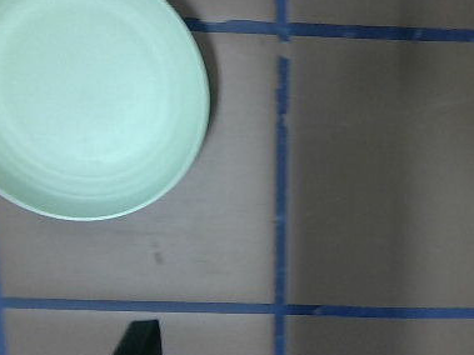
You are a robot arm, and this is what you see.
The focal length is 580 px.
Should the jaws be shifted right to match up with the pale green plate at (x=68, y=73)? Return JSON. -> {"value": false}
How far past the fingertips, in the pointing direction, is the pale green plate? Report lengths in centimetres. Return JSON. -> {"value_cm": 29.9}
